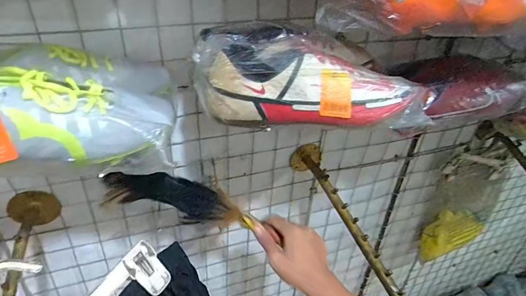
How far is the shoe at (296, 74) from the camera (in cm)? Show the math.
Edge pixels: (193, 85), (422, 86)
Physical size across the view ≈ 28.6 cm
Apparent size = √((422 − 193)² + (86 − 85)²) = 229 px
Focal length ≈ 320 px
Depth = focal length × physical size ÷ apparent size = 320 × 28.6 ÷ 229 = 40.0 cm
